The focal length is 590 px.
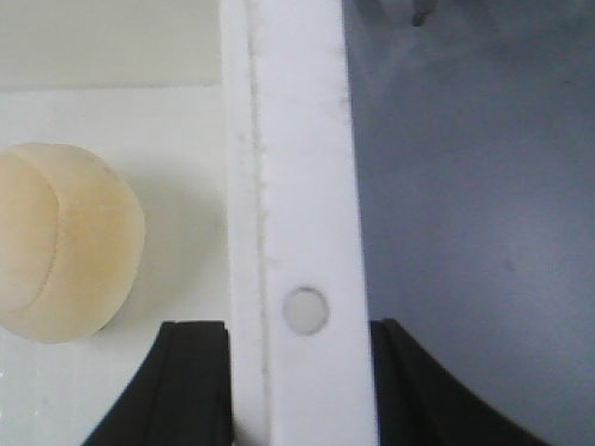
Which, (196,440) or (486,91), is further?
(486,91)

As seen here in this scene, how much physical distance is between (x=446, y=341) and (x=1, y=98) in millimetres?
1025

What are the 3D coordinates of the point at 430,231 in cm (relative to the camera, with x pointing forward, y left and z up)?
(122.0, -26.9, -1.8)

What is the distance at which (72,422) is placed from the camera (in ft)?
0.941

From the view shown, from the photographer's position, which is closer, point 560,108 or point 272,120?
point 272,120

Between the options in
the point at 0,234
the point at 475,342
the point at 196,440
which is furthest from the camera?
the point at 475,342

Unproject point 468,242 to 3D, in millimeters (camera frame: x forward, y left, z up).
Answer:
(1220, -345, -40)

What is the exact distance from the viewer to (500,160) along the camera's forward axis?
1.253 meters

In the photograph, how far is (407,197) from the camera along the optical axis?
1.228 meters

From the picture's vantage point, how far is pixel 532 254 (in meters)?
1.218

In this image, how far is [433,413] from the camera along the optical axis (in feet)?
0.260

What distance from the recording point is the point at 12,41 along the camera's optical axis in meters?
0.267

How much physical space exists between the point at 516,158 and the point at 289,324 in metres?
1.268

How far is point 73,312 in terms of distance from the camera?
0.251 metres

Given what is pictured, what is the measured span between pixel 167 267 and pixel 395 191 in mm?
972

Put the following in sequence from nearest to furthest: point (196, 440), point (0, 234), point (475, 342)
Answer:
point (196, 440) → point (0, 234) → point (475, 342)

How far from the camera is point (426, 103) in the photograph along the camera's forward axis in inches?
49.85

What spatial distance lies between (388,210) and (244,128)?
1158 millimetres

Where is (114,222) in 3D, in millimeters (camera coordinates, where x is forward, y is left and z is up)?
(257, 80, 0)

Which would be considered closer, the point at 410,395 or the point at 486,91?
the point at 410,395

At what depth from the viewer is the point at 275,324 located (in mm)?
78

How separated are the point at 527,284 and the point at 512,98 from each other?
390 mm

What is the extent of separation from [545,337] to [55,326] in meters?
1.127
